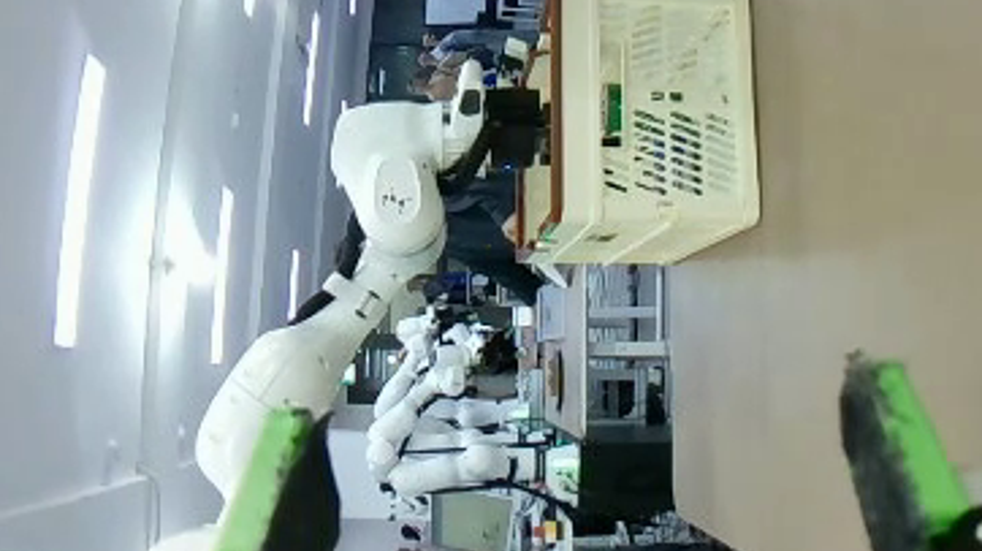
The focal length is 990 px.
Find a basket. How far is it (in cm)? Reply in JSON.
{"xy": [657, 88], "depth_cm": 85.8}
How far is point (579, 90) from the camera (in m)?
0.840
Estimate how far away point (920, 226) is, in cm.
58.3
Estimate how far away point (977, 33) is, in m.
0.519
